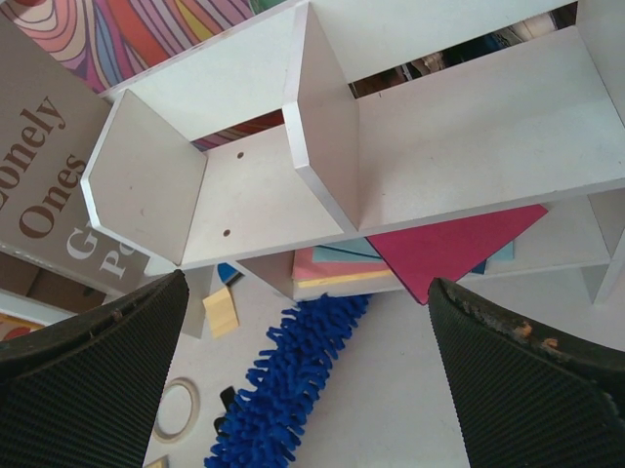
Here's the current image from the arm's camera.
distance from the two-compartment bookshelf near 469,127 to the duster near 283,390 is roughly 303 mm
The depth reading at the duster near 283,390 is 397 mm.
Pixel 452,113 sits 314 mm from the camera.
